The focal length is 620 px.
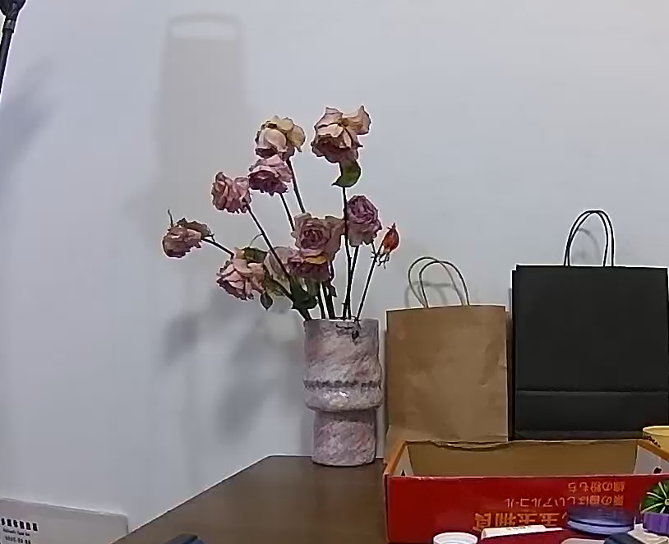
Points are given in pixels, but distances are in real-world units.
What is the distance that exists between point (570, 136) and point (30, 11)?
135.7 cm

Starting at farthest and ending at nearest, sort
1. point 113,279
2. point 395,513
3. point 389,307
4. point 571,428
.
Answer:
point 113,279 → point 389,307 → point 571,428 → point 395,513

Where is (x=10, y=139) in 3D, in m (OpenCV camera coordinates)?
(-0.799, -0.357, 1.347)

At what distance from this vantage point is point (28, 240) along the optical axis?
1.29 metres

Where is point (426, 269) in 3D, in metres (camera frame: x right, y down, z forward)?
(0.159, -0.005, 1.067)

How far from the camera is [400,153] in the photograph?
1102mm

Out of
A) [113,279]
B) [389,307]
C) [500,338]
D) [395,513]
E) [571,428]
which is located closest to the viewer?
[395,513]

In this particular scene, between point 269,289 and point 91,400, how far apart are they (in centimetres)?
52.8

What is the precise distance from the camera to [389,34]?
113.6 centimetres

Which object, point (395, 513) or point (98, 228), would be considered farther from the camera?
point (98, 228)

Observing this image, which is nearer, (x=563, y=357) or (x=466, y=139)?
(x=563, y=357)

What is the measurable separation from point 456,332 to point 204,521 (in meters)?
0.52

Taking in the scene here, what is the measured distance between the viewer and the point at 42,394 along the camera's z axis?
1.24 m

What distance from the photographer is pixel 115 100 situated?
1.27m

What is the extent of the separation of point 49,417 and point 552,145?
116.8cm

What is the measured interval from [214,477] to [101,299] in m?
0.44

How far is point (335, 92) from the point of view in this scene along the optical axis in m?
1.15

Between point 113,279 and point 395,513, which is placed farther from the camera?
point 113,279

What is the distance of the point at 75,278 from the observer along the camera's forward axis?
1.25 metres

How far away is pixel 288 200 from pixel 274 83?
0.25m

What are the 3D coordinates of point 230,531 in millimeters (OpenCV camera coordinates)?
(-117, 273, 612)

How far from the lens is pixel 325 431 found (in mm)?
973

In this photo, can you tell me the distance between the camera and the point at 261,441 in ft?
3.64
